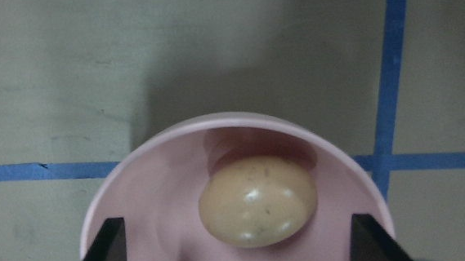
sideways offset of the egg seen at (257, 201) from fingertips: Right by 1.2 centimetres
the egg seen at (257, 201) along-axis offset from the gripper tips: 2.2 centimetres
